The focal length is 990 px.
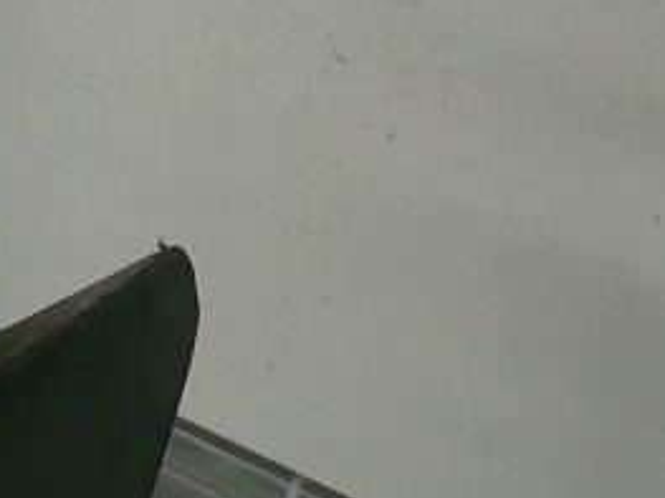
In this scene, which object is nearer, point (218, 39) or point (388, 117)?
point (388, 117)

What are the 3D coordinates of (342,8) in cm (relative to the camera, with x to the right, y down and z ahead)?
(0.4, -8.3, 34.1)

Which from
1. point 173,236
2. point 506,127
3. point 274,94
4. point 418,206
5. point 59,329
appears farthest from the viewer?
point 173,236

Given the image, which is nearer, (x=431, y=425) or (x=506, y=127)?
(x=506, y=127)

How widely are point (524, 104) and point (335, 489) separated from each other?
6.38 inches

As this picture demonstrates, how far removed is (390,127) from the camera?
1.109ft

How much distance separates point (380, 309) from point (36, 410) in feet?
0.821

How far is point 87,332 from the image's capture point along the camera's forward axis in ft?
0.392

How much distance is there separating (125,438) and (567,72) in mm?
210

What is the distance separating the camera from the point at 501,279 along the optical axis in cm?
32.5

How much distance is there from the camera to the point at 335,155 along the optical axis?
352 millimetres

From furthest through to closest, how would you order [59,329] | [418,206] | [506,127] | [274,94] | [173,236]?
[173,236]
[274,94]
[418,206]
[506,127]
[59,329]

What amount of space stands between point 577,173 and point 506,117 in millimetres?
30

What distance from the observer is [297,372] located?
0.378 m

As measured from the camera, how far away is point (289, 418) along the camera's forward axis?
0.384 metres

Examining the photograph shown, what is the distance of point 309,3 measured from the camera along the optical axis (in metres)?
0.347

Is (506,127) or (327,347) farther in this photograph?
(327,347)

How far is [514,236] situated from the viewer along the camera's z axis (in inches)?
12.59

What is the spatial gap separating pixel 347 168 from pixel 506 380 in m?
0.092

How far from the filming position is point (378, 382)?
36.0 cm

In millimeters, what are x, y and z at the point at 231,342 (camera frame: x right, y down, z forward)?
(-37, 35, 393)

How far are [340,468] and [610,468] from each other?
105mm

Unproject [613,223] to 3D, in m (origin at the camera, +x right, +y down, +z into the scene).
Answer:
(0.087, -0.008, 0.300)
